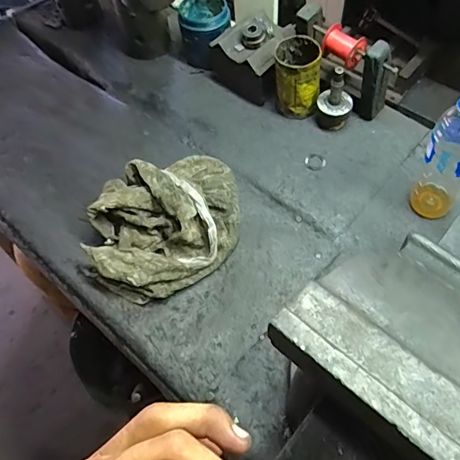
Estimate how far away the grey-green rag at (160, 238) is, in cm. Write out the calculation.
Endpoints: (80, 243), (236, 243)
True size ≈ 21.8 cm
Size in the image = 236 − 80 = 156 px
Focal length ≈ 440 px
Depth = focal length × true size / size in the image = 440 × 21.8 / 156 = 61.5 cm
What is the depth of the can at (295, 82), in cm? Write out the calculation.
Endpoints: (297, 34), (297, 119)
True size ≈ 14.1 cm
Size in the image = 119 − 34 = 85 px
Depth = focal length × true size / size in the image = 440 × 14.1 / 85 = 73.0 cm
